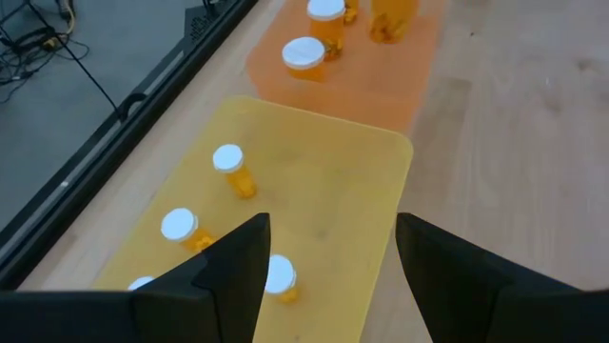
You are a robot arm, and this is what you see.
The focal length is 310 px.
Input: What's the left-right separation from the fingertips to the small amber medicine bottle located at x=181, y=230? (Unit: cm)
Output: Looks like 10.7 cm left.
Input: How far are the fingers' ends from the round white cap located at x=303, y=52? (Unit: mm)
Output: The gap is 259 mm.
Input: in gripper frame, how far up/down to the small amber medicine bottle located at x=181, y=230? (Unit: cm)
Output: You'd move 6.6 cm down.
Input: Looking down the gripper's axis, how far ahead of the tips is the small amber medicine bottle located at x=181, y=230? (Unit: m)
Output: 0.111 m ahead.
